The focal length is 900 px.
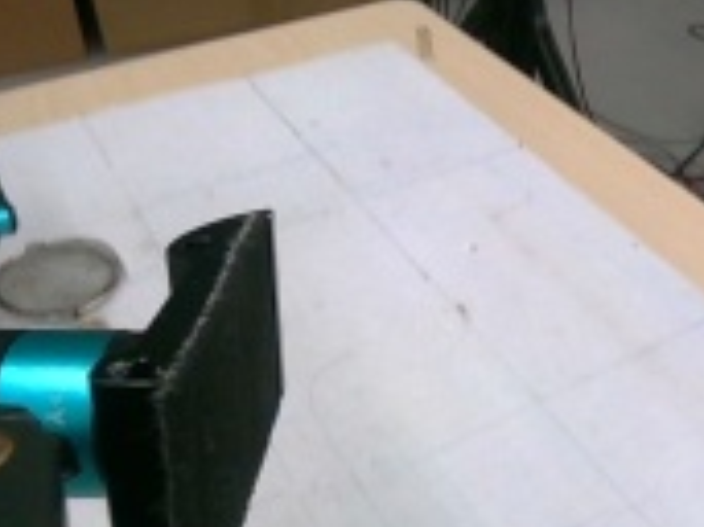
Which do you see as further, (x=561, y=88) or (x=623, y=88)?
(x=623, y=88)

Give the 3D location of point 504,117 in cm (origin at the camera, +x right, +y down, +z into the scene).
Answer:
(12.0, -11.5, 69.1)

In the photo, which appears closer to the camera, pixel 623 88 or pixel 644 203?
pixel 644 203

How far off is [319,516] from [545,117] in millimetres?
399

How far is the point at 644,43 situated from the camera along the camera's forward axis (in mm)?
2166

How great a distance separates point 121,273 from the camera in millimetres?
531

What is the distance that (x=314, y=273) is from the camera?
1.738ft

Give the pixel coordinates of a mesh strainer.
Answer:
[55,282]

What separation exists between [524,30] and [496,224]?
115.3 centimetres

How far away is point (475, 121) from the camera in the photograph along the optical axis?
655 mm

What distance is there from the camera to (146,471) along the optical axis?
0.230 feet

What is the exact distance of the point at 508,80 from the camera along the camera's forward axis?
29.08 inches

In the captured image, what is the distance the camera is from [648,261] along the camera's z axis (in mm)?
523

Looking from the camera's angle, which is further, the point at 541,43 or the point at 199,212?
the point at 541,43

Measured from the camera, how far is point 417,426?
436mm

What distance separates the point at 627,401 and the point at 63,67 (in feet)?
6.30

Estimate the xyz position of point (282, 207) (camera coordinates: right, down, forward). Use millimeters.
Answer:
(-43, -36, 582)

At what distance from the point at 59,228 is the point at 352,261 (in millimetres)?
188
